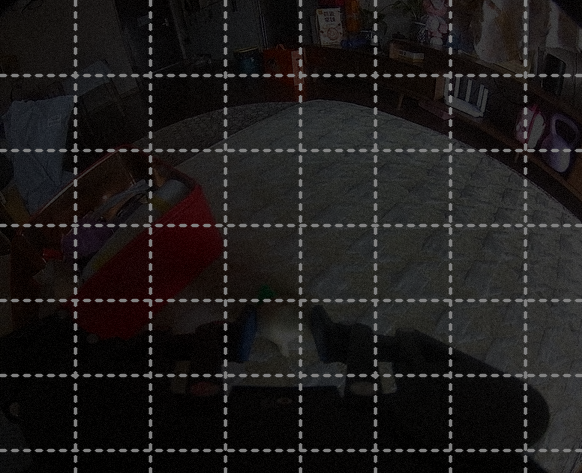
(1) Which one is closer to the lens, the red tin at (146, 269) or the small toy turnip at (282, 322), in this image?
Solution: The small toy turnip is closer to the camera.
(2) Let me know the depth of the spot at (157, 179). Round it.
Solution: Looks like 24 centimeters.
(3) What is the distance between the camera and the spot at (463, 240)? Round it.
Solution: That's 19 centimeters.
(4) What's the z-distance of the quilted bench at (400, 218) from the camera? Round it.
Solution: It's roughly 22 centimeters from the lens.
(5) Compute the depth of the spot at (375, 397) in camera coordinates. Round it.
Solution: The depth is 5 centimeters.
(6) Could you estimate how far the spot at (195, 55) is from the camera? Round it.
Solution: It's about 364 centimeters away.
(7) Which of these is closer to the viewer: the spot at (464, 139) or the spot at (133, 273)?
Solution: The spot at (133, 273) is the nearer one.
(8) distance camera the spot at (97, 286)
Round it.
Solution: About 14 centimeters.
